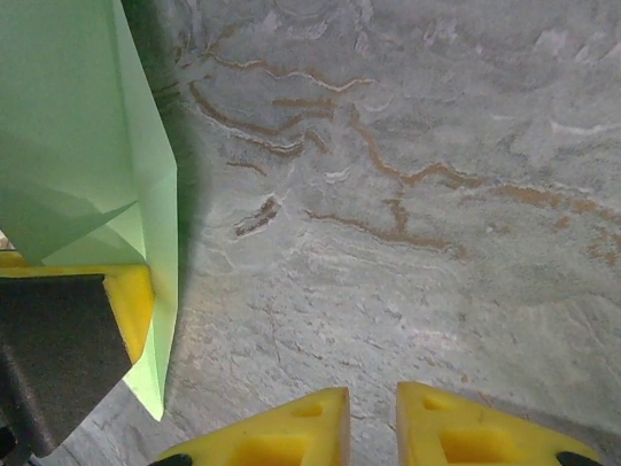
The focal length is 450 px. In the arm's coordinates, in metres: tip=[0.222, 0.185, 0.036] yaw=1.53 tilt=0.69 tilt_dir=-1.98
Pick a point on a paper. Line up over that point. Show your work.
Paper: pixel (113, 167)
Spot straight below the gripper: (430, 363)
Offset right in the image ≈ -0.133 m
Offset up in the image ≈ 0.047 m
Image right, in the arm's axes = (cos(yaw), sin(yaw)) = (cos(1.53), sin(1.53)) = (0.041, 0.999)
Image up, in the arm's axes = (-sin(yaw), cos(yaw)) = (-0.999, 0.041)
Move = offset right × image right + offset up × image up = -0.133 × (0.041, 0.999) + 0.047 × (-0.999, 0.041) = (-0.052, -0.131) m
New position = tip + move = (0.222, 0.185) + (-0.052, -0.131) = (0.170, 0.054) m
Distance to move = √((-0.052)² + (-0.131)²) = 0.141 m
Lined up to begin with (within 0.02 m)? 0.141 ≥ 0.02, so no
